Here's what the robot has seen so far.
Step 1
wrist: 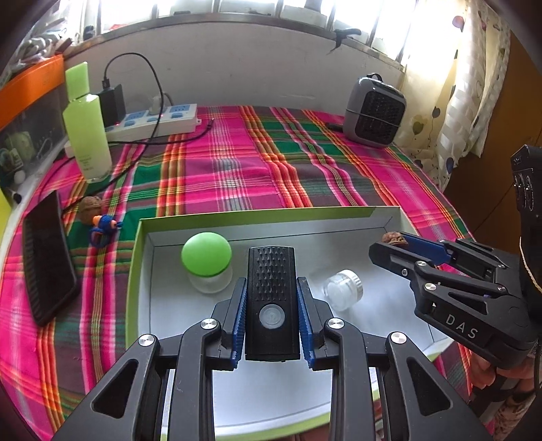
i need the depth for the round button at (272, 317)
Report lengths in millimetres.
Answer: Estimated at 98 millimetres.
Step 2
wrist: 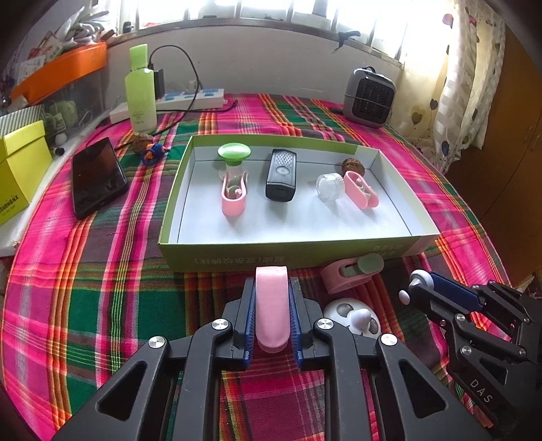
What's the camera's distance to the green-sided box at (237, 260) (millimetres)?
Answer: It's roughly 136 millimetres from the lens.
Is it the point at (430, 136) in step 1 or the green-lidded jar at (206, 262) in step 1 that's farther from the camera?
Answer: Looks like the point at (430, 136) in step 1.
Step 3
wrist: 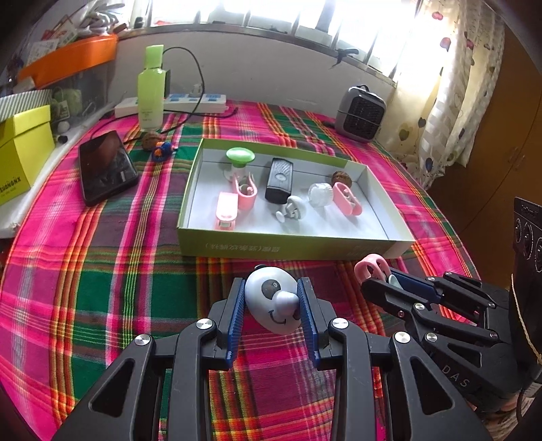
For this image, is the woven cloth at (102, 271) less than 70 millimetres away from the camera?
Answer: nope
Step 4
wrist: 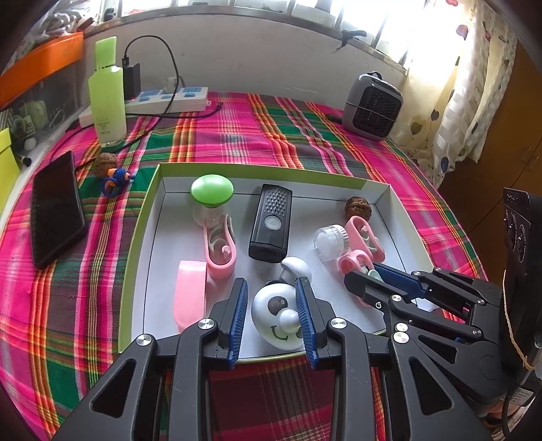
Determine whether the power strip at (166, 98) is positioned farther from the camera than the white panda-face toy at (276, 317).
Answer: yep
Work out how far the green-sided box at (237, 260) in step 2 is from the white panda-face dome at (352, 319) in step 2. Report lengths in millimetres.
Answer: 85 millimetres
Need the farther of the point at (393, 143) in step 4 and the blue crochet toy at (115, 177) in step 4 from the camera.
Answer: The point at (393, 143) in step 4 is the farther one.
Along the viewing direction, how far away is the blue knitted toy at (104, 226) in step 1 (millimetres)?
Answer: About 142 millimetres from the camera.
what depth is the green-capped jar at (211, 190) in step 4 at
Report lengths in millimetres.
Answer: About 149 millimetres.
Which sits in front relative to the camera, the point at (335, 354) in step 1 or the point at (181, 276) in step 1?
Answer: Going with the point at (335, 354) in step 1.
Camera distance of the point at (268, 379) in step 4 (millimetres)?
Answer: 111 millimetres from the camera.
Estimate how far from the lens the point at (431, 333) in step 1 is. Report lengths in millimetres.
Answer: Depth: 141 millimetres.
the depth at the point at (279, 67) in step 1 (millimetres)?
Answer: It's about 391 millimetres away.
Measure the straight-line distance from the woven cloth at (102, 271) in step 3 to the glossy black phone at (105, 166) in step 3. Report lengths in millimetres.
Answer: 151 millimetres or so.
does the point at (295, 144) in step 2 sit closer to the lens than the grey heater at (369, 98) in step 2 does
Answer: yep
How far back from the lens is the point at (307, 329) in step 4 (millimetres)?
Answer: Depth: 81 millimetres.
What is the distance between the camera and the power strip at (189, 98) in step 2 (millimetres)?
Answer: It's about 327 millimetres away.
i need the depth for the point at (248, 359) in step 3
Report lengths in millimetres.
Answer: That's 127 millimetres.
